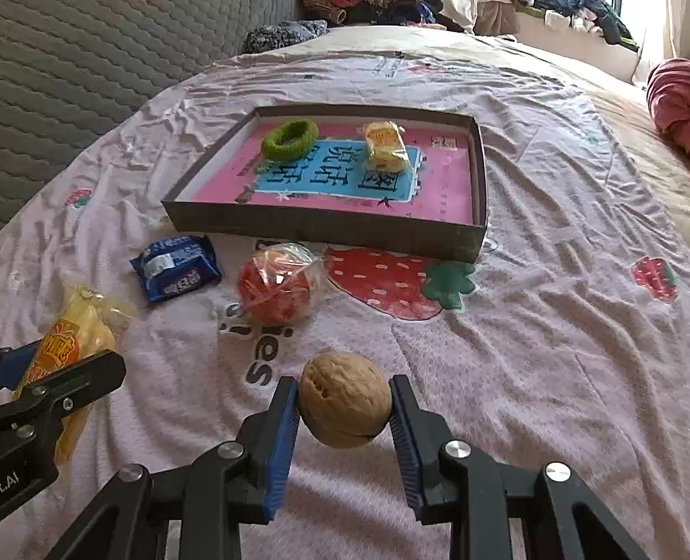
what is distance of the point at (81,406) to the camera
~9.9 centimeters

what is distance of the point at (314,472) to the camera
~15.2 centimeters

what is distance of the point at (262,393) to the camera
~18.7 centimeters

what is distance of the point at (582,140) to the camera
~40.0 centimeters

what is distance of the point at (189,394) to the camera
~18.7 centimeters

